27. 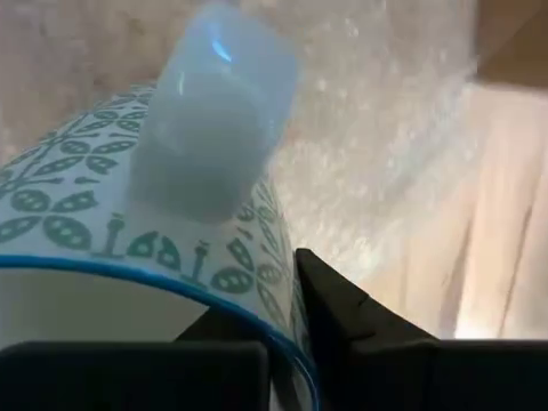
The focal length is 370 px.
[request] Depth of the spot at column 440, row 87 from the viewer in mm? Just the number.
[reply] 185
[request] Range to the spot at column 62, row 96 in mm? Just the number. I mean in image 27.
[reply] 129
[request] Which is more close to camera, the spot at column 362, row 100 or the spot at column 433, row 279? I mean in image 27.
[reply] spot at column 362, row 100
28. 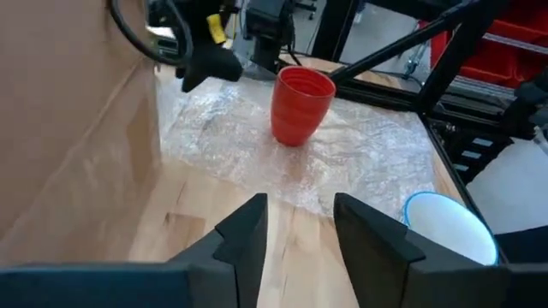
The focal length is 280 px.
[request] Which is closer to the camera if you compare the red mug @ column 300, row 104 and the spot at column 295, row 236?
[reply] spot at column 295, row 236
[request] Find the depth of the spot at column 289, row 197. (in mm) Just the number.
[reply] 380
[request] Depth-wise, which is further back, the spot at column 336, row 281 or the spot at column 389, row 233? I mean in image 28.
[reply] spot at column 336, row 281
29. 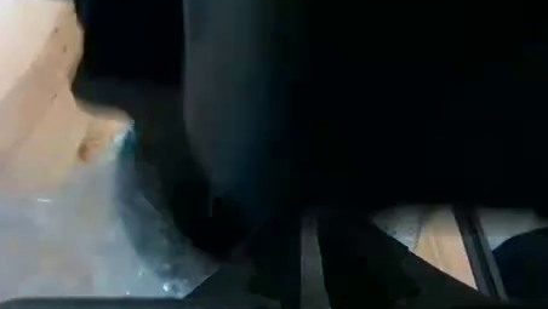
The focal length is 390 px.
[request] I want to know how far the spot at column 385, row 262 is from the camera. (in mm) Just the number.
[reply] 69
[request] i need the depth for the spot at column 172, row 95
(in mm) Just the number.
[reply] 111
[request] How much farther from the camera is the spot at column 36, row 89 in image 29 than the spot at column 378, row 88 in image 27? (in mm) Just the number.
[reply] 76
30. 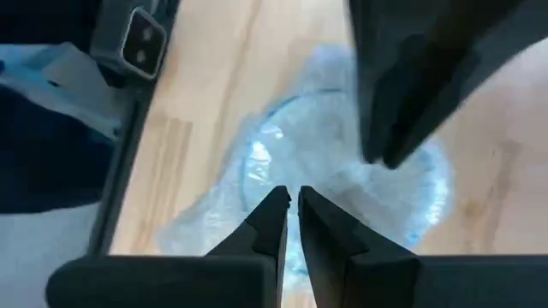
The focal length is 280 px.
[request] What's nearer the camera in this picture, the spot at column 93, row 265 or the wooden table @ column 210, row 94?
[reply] spot at column 93, row 265
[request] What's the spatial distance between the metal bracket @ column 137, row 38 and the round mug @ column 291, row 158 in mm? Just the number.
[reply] 142
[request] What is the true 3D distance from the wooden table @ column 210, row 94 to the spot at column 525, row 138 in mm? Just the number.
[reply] 244
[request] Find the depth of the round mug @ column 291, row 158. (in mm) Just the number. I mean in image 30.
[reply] 219
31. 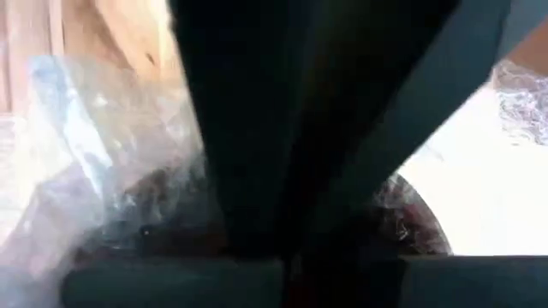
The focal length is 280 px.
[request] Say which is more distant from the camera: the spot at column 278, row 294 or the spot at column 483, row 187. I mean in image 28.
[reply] spot at column 483, row 187
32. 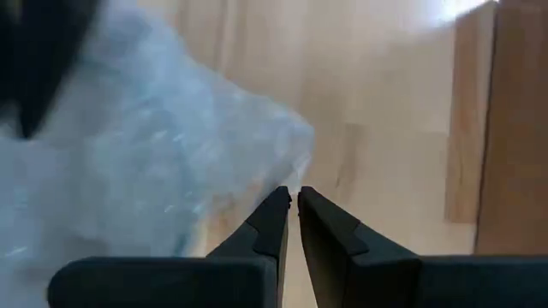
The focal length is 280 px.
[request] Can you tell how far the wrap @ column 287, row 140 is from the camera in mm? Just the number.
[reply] 185
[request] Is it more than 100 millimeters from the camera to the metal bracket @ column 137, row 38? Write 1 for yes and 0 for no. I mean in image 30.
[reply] 1
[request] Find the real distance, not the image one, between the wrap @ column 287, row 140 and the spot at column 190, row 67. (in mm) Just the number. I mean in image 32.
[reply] 76
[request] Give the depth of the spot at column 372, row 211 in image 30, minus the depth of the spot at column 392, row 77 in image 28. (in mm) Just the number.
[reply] -520
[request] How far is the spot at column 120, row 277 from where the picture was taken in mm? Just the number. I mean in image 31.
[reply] 34
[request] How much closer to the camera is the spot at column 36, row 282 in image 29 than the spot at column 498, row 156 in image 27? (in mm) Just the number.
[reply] 33
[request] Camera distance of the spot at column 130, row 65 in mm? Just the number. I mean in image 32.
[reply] 156
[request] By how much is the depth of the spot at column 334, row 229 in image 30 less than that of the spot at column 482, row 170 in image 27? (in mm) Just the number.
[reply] 149
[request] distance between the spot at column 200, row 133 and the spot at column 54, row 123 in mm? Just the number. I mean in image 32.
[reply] 78
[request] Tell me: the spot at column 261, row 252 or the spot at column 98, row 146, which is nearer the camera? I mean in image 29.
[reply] spot at column 261, row 252
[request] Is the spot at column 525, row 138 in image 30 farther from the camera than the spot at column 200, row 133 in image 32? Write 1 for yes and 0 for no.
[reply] 1
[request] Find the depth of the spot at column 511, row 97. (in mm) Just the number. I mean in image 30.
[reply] 209
